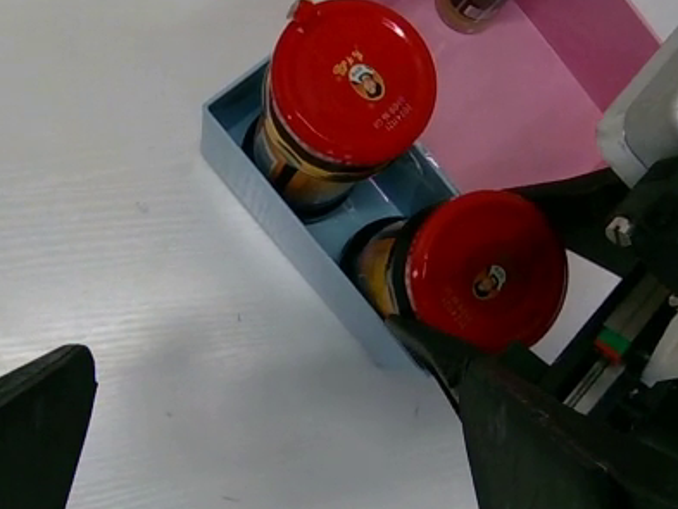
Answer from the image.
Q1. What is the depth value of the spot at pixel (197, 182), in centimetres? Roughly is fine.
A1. 38cm

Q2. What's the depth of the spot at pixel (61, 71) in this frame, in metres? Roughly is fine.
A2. 0.37m

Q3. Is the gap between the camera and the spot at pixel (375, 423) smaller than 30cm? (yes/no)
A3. No

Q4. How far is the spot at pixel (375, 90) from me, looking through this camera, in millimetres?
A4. 262mm

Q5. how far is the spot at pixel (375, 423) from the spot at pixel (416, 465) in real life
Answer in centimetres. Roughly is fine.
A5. 3cm

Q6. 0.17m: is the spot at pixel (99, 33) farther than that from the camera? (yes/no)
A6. Yes

